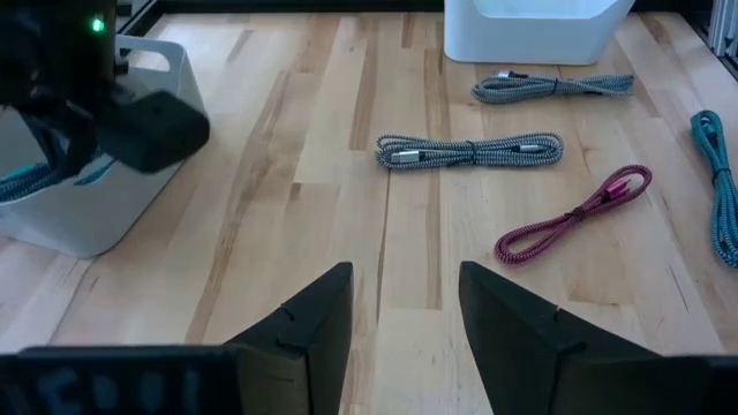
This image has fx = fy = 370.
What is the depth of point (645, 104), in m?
0.389
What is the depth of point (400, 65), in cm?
45.0
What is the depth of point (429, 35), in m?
0.491
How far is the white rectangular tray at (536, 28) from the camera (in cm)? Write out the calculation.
Real size ≈ 18.2 cm
Edge pixels: (444, 32), (614, 32)
Apparent size = 614 − 444 = 170 px
Distance = focal length × real size / apparent size = 370 × 18.2 / 170 = 39.6 cm
